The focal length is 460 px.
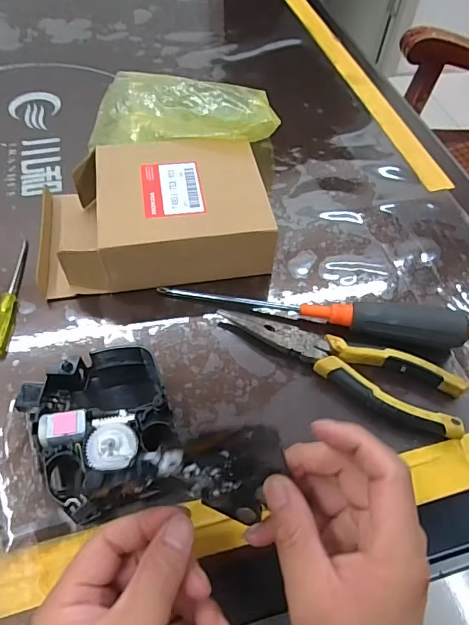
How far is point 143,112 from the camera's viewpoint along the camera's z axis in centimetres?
49.6

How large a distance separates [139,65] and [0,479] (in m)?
0.569

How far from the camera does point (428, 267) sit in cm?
43.0

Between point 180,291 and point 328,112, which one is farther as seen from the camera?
point 328,112

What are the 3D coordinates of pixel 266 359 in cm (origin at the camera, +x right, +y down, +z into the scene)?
(2.6, 3.8, 36.8)

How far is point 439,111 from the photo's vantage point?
2.106m

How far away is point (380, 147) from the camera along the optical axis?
0.536 metres

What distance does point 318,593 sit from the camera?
21.6 centimetres

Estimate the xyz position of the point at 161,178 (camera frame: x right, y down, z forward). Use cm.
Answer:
(-6.6, -12.0, 40.8)

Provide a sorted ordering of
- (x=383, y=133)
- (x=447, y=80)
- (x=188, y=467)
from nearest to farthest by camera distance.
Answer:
(x=188, y=467) → (x=383, y=133) → (x=447, y=80)

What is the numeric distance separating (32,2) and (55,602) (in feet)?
2.858

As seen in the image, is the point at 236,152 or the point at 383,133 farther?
the point at 383,133

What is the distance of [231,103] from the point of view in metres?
0.520

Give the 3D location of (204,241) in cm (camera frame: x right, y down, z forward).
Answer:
(-2.4, -5.7, 36.5)

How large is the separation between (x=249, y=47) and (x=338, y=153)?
279 millimetres

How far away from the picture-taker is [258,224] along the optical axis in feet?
1.208

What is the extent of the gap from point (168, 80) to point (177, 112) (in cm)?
5.1

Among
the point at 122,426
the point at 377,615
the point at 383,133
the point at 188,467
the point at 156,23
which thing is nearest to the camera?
the point at 377,615

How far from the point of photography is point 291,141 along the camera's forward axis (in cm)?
53.8

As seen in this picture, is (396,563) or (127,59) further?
(127,59)

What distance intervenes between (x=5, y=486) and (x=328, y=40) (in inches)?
28.22

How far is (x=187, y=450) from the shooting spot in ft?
0.781

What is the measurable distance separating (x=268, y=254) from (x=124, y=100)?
0.863 ft
